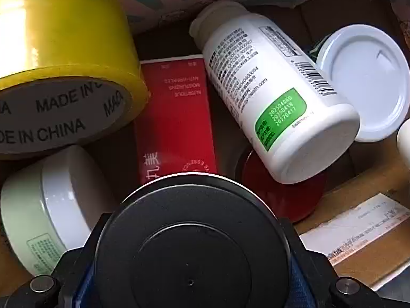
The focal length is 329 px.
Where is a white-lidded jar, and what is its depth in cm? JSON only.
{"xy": [365, 80], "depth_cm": 16.9}
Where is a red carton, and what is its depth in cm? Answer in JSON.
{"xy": [177, 123], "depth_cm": 16.8}
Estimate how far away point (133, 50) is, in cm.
13.4
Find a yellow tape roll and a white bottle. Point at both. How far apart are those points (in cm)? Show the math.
Yellow tape roll: at (36, 64), depth ~ 9.7 cm
White bottle: at (276, 96), depth ~ 13.5 cm
Gap across the image ~ 8.7 cm
Depth gap = 13.5 - 9.7 = 3.8 cm
Straight-line distance = sqrt(gap across the image**2 + depth gap**2) = sqrt(8.7**2 + 3.8**2) = 9.5 cm
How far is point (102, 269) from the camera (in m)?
0.076
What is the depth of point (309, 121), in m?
0.126
